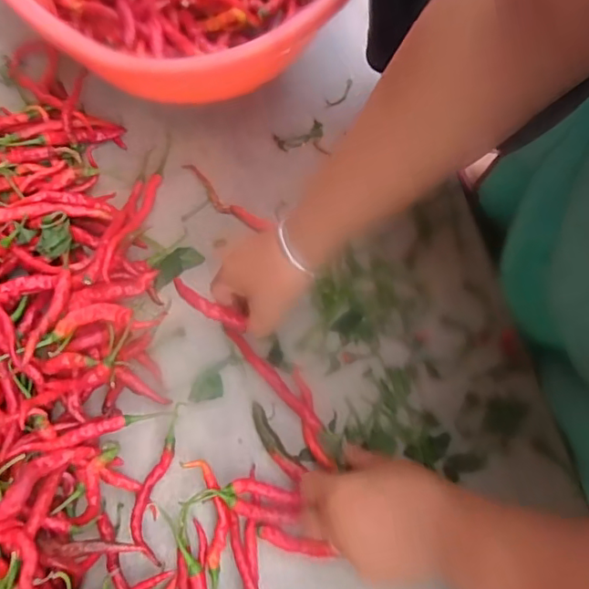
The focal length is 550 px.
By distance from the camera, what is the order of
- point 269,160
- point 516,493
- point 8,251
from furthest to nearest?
point 269,160 > point 8,251 > point 516,493

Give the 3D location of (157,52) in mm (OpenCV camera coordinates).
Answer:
(-137, -241, 550)

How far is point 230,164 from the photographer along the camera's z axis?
1.907ft

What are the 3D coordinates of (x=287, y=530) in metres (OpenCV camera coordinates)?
(-0.006, 0.195, 0.457)

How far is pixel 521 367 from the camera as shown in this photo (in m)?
0.493

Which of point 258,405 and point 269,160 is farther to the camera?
point 269,160

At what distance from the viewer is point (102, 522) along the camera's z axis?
46.6cm

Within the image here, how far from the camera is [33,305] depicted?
519 millimetres

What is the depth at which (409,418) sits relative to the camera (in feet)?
1.583

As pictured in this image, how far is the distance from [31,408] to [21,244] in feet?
0.560

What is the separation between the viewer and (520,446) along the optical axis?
1.538ft

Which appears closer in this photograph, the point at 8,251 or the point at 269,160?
the point at 8,251

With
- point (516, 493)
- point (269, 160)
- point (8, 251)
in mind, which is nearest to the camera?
point (516, 493)

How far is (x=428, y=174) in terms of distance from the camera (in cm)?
33.7

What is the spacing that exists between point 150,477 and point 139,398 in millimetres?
72

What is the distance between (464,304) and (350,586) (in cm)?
26.1

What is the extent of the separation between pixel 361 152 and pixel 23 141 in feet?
1.305

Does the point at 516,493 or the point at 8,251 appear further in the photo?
the point at 8,251

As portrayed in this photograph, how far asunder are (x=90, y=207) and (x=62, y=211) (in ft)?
0.088

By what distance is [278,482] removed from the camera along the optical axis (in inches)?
18.43

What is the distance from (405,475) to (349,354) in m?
0.158

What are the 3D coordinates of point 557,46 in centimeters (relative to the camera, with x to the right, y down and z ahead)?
(12.6, -11.9, 26.8)

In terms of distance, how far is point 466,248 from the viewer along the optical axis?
522mm
